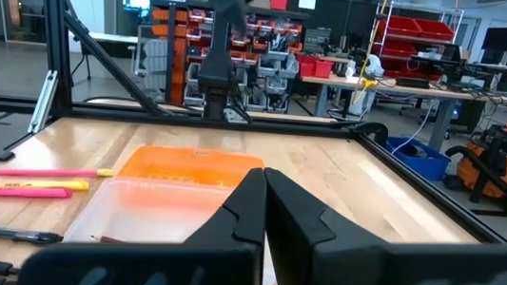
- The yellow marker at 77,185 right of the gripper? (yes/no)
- No.
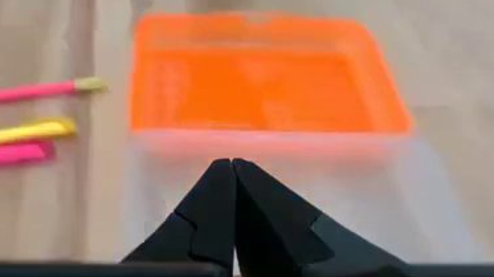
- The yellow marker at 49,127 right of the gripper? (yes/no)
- No.
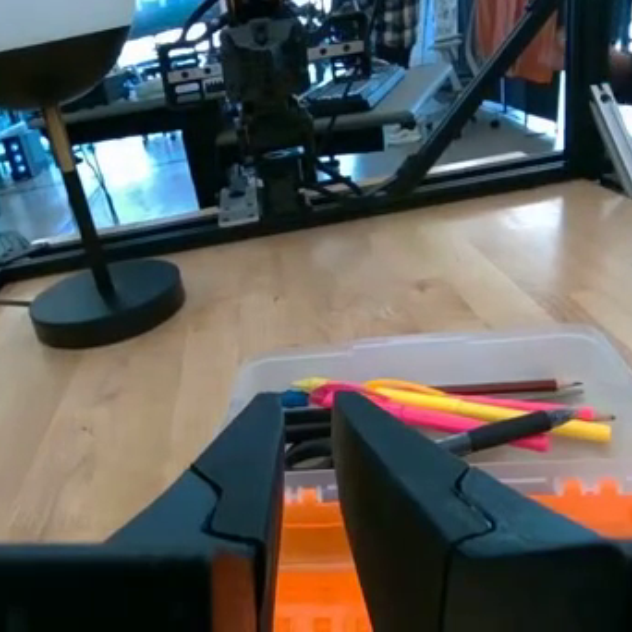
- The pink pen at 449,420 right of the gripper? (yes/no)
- Yes.
